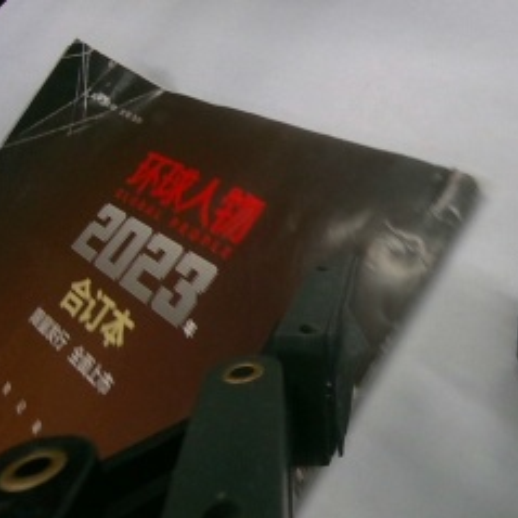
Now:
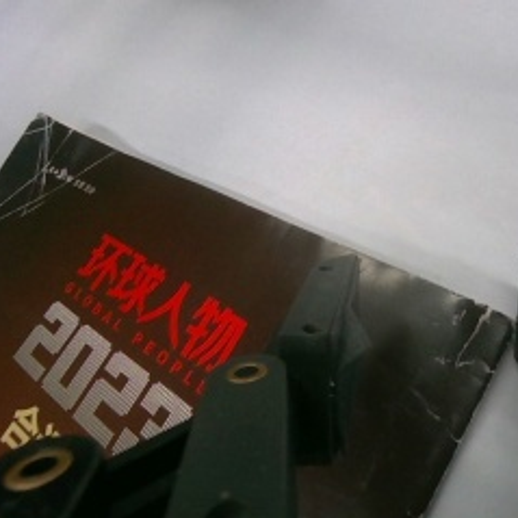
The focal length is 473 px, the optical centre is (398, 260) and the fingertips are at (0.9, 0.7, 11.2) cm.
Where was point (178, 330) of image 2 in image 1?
[208, 213]
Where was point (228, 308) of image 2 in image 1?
[250, 195]
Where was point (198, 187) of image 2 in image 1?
[231, 111]
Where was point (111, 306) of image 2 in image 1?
[153, 202]
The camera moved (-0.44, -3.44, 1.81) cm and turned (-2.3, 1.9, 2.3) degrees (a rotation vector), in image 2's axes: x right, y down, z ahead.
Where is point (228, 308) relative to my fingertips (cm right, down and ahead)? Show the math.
In image 1: (250, 195)
Lens distortion: small
Corrected for the turn = (250, 195) rotated by (2.3, -1.9, -2.3) degrees = (229, 181)
Disparity in y = 181 - 308 = -127 px
Pixels from centre = 181 - 260 = -79 px
Depth = (focal length · move down - pixels from centre · move ahead) / disparity = (473 · (-3.44) - (-79) · 1.81) / (-127) = (-1627.12 - (-142.99)) / (-127) = -1484.13 / (-127) = 11.7 cm
Right of the camera = (x - centre x) · depth / focal length = (228 - 398) · 11.7 / 473 = -4.2 cm
Down from the camera = (y - centre y) · depth / focal length = (308 - 260) · 11.7 / 473 = 1.2 cm
Offset = (right, down, depth) - fingertips = (-4.2, 1.2, 11.7) - (0.9, 0.7, 11.2) = (-5.1, 0.5, 0.5) cm
Between the fingers? no
